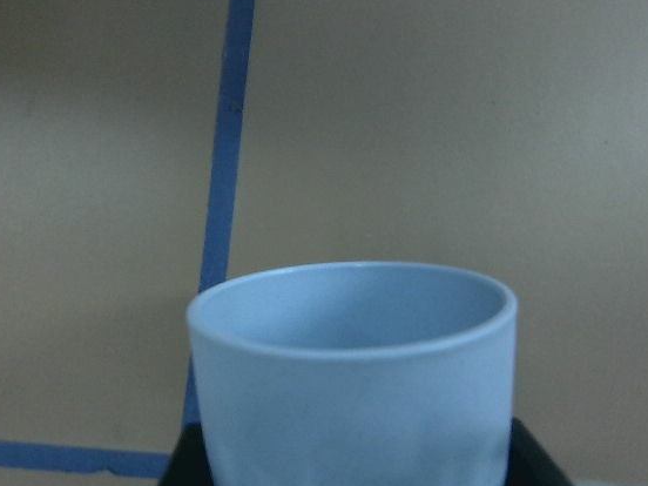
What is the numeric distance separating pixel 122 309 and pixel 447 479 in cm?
13.2

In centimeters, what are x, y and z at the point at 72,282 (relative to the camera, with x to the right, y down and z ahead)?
(-9.3, 1.4, 19.8)

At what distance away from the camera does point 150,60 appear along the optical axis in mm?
203

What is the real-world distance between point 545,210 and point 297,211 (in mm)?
104

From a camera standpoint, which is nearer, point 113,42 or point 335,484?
point 335,484

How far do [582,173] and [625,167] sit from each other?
0.065ft

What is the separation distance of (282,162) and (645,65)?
16.3 centimetres

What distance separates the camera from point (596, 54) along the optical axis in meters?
0.234

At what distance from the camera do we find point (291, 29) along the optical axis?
0.212 metres

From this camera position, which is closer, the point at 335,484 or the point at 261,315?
the point at 335,484

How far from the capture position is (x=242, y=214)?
0.209 meters

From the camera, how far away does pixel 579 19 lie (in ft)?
0.763

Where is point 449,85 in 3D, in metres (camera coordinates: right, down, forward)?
(0.051, -0.064, 0.223)

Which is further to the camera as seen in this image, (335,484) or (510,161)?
(510,161)

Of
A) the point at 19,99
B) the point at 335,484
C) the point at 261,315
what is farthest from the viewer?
the point at 19,99

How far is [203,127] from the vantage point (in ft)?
0.676

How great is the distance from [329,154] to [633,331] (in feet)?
0.495

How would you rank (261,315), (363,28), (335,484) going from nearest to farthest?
(335,484) → (261,315) → (363,28)

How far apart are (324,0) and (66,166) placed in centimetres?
11.7

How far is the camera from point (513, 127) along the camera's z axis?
22.7cm

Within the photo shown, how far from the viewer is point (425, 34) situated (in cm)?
22.1

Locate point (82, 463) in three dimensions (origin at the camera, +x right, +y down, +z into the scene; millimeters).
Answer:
(-89, 81, 198)

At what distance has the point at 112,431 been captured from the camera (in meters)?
0.200
